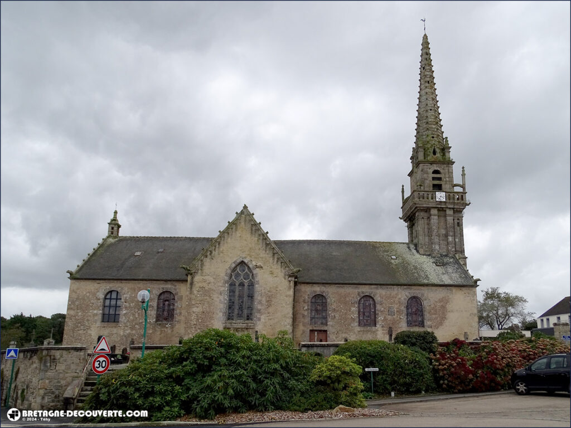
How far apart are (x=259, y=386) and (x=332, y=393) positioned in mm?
2570

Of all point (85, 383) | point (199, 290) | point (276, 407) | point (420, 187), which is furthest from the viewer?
point (420, 187)

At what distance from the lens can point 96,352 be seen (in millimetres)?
15344

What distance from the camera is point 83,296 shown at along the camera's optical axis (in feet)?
102

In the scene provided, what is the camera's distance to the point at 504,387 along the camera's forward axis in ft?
65.4

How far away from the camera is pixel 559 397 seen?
50.3ft

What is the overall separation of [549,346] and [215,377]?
1761cm

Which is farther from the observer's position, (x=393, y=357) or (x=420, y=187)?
(x=420, y=187)

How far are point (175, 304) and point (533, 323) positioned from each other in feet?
181

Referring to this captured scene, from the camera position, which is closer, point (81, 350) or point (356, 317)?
point (81, 350)

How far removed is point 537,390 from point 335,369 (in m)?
7.30

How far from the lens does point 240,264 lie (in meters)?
29.1

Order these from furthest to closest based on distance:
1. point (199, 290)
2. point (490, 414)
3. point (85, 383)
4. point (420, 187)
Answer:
point (420, 187) > point (199, 290) > point (85, 383) > point (490, 414)

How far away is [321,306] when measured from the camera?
30.9 m

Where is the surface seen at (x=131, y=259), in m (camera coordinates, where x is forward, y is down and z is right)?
(33.78, 3.39, -11.47)

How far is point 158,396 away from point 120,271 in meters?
19.2

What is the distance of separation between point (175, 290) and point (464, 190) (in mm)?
25207

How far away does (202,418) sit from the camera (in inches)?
558

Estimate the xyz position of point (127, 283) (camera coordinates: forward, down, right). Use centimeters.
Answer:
(3122, 483, -1091)

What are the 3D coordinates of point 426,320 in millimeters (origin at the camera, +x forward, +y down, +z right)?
(31078, 7296, 9709)

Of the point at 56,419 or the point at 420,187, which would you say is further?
the point at 420,187

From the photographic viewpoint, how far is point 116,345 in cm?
2970

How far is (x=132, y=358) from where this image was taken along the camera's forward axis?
21.3 meters
